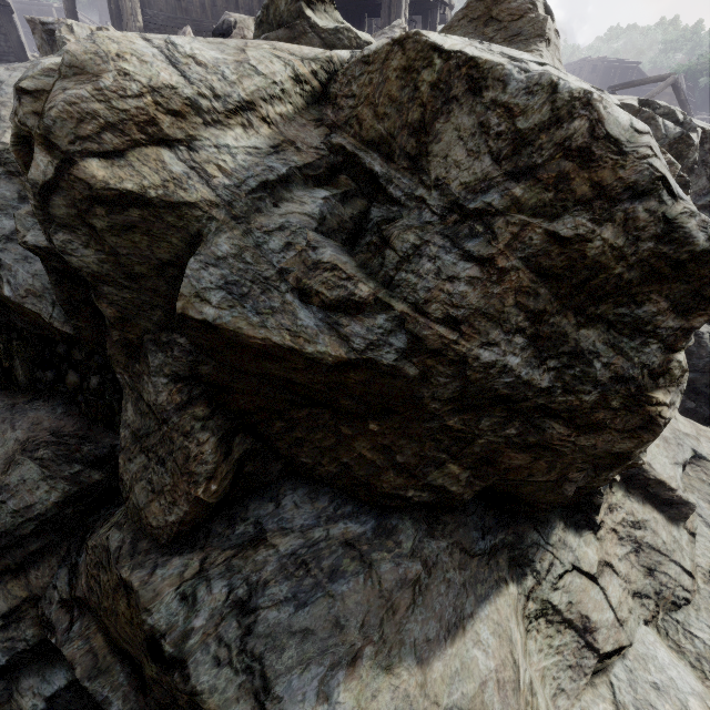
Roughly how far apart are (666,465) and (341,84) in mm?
6280

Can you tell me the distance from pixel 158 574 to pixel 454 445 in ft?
8.03

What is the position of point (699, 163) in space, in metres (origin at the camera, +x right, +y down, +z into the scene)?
(6.42, -3.56, 6.61)

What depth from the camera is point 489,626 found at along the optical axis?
304cm

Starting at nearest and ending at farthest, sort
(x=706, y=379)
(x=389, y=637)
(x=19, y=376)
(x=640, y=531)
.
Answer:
(x=389, y=637) < (x=19, y=376) < (x=640, y=531) < (x=706, y=379)

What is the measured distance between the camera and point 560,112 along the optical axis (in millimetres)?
2123

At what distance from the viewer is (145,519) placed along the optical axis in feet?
9.51

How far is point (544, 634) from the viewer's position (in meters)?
3.57

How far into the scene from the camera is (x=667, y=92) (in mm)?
38344

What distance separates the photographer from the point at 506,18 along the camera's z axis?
126 inches

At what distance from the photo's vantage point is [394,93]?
7.91 feet

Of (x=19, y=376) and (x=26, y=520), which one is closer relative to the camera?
(x=26, y=520)

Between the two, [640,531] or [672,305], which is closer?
[672,305]

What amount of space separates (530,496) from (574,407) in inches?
50.9

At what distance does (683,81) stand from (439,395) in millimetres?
55431

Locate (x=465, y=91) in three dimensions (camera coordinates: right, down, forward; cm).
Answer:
(70, -167, 225)

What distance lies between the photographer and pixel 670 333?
253 cm

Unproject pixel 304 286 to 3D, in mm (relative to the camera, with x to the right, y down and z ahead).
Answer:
(-323, -437, 2273)

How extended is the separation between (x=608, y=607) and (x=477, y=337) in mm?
3831

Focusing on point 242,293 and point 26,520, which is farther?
point 26,520

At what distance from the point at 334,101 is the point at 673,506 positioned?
6438 mm

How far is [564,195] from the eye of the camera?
7.29 ft

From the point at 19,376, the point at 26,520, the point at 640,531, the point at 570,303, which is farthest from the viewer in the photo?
the point at 640,531
